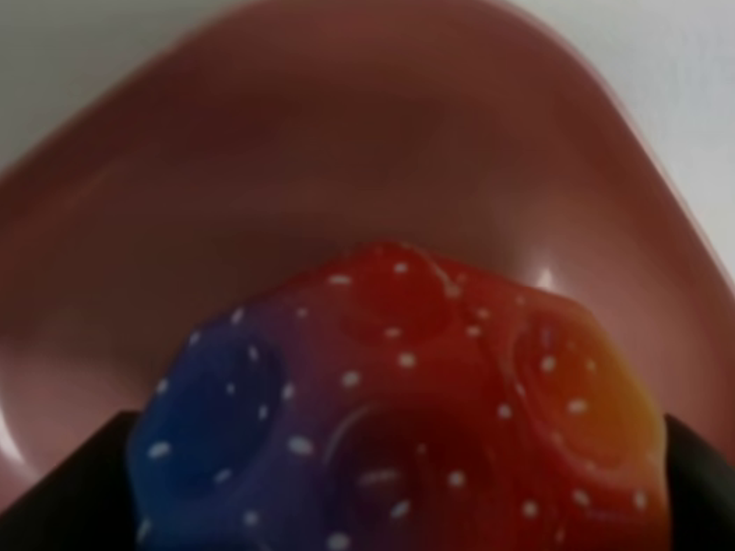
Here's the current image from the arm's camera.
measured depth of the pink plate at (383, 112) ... 13.0 centimetres
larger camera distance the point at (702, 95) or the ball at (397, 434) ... The point at (702, 95)
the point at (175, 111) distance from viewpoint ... 12.8 centimetres
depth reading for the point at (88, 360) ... 14.2 centimetres
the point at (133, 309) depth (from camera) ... 13.9 centimetres
